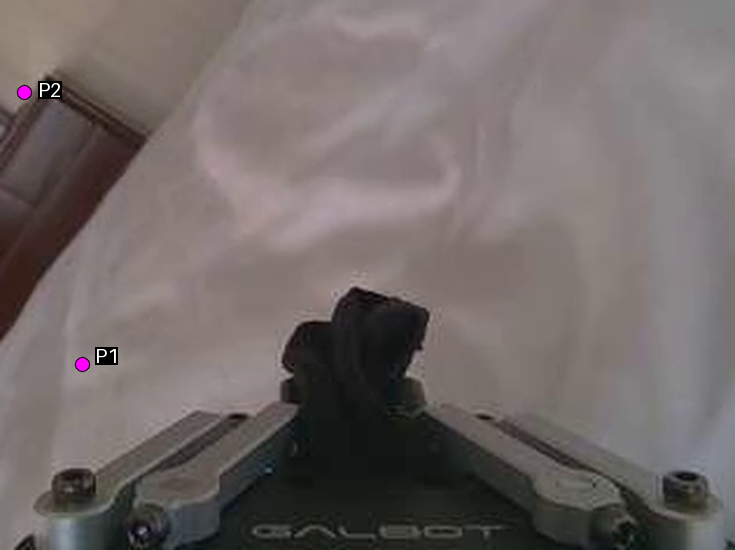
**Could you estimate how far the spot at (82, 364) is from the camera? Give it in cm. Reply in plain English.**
The distance from the camera to the spot at (82, 364) comes out to 87.9 centimeters.

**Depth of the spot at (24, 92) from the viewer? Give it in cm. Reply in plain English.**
The spot at (24, 92) is at a depth of 329.0 centimeters.

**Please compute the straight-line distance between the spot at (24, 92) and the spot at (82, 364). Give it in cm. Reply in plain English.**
The spot at (24, 92) and the spot at (82, 364) are 272.3 centimeters apart.

